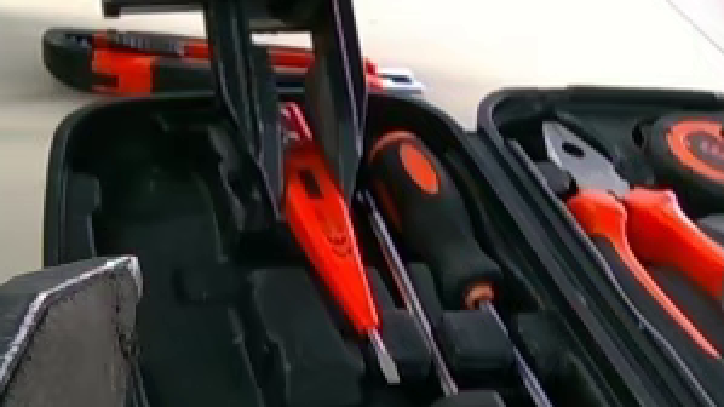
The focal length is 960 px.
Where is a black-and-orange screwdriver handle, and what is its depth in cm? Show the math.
Position in the image: (417, 195)
Edge pixels: (403, 239), (463, 202)
Apparent span = √((463 − 403)² + (239 − 202)²) = 70 px
Actual span ≈ 2.3 cm
Depth = focal length × actual span / apparent span = 960 × 2.3 / 70 = 31.5 cm
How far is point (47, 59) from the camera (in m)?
0.37
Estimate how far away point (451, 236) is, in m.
0.29
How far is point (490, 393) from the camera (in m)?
0.24
